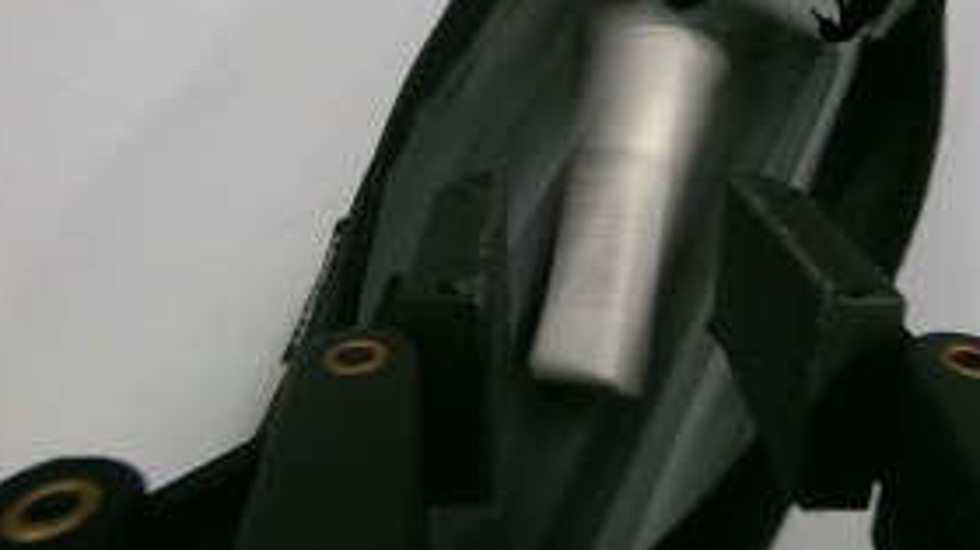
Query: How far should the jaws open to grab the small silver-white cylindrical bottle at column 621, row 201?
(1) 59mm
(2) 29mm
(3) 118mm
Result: (2) 29mm
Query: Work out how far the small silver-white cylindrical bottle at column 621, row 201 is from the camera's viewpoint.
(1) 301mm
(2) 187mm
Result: (2) 187mm
